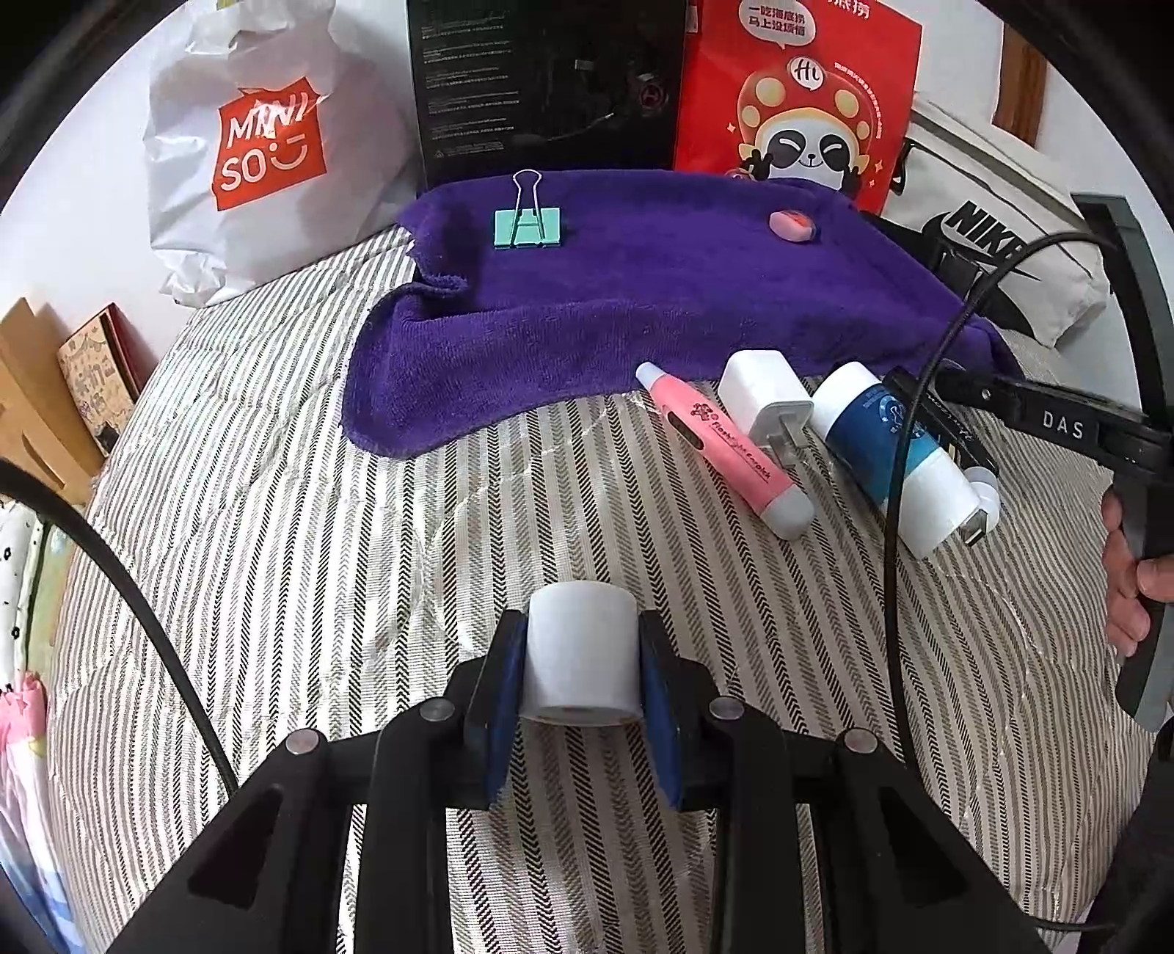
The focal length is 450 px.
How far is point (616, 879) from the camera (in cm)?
8.6
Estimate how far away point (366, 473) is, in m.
0.157
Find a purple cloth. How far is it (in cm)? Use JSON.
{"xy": [670, 269], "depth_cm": 23.1}
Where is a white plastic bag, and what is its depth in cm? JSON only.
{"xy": [266, 207], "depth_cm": 19.9}
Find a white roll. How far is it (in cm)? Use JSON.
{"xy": [580, 677], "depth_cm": 9.3}
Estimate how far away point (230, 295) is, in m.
0.252
